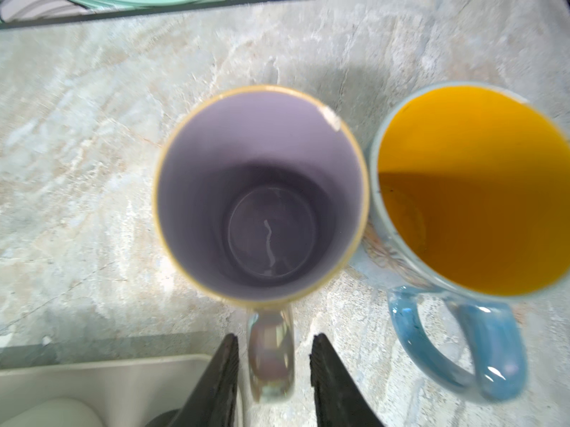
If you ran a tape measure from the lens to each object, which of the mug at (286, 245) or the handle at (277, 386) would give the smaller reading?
the handle
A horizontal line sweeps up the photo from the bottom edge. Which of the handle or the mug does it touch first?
the handle
